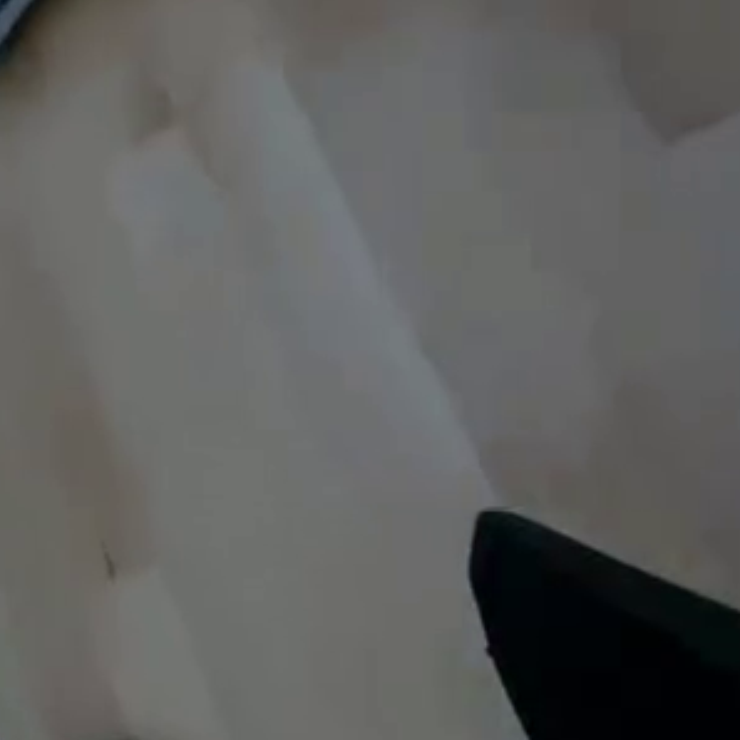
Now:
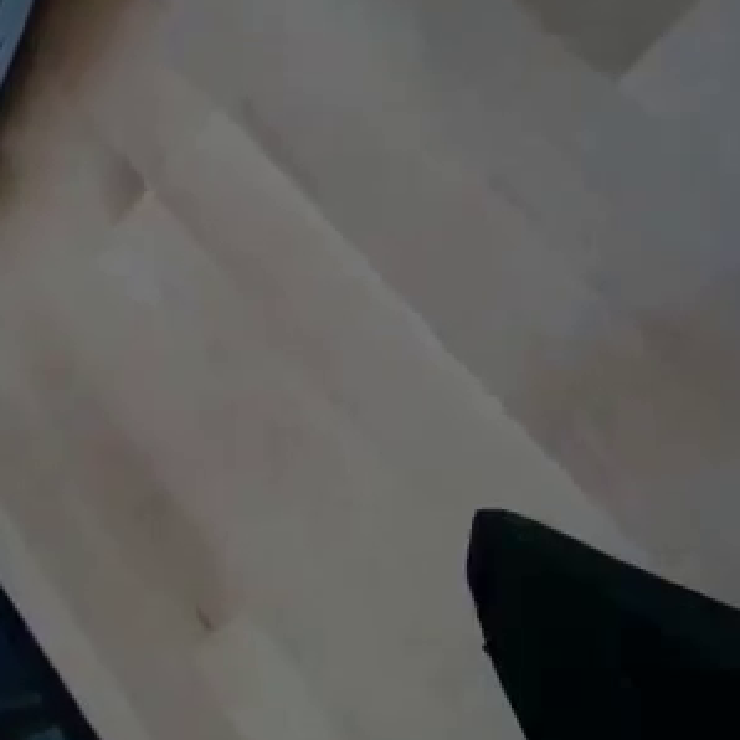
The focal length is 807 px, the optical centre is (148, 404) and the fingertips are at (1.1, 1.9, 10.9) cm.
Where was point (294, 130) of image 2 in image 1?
[338, 99]
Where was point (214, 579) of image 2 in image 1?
[130, 529]
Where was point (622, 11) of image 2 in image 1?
[689, 76]
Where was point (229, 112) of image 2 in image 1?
[272, 61]
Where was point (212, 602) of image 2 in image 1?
[121, 550]
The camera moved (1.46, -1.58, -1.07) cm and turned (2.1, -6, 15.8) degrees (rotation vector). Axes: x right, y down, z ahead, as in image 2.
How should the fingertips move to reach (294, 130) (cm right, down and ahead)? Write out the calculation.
Same point in image 1: (338, 99)
Lens distortion: small
Corrected for the turn = (338, 99) rotated by (-2.1, 6, -15.8) degrees = (337, 73)
Shift in y = 73 - 130 = -57 px
Pixels from centre = 73 - 404 = -331 px
Depth = (focal length * move down - pixels from centre * move ahead) / shift = (807 * (-1.58) - (-331) * (-1.07)) / (-57) = (-1275.06 - 354.17) / (-57) = -1629.23 / (-57) = 28.6 cm
Right of the camera = (x - centre x) * depth / focal length = (294 - 148) * 28.6 / 807 = 5.2 cm
Down from the camera = (y - centre y) * depth / focal length = (130 - 404) * 28.6 / 807 = -9.7 cm
From the fingertips = (right, down, depth) - fingertips = (5.2, -9.7, 28.6) - (1.1, 1.9, 10.9) = (4.1, -11.6, 17.7) cm
Between the fingers? no
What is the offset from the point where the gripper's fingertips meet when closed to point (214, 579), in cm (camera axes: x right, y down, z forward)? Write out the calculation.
Same point in image 1: (130, 529)
Lens distortion: small
Corrected for the turn = (130, 529) rotated by (-2.1, 6, -15.8) degrees = (253, 548)
Shift in x = 253 - 214 = 39 px
Pixels from centre = 253 - 148 = 105 px
Depth = (focal length * move right - pixels from centre * move ahead) / shift = (807 * 1.46 - 105 * (-1.07)) / 39 = (1178.22 - (-112.35)) / 39 = 1290.57 / 39 = 33.1 cm
Right of the camera = (x - centre x) * depth / focal length = (214 - 148) * 33.1 / 807 = 2.7 cm
Down from the camera = (y - centre y) * depth / focal length = (579 - 404) * 33.1 / 807 = 7.2 cm
From the fingertips = (right, down, depth) - fingertips = (2.7, 7.2, 33.1) - (1.1, 1.9, 10.9) = (1.6, 5.3, 22.2) cm
Between the fingers? no
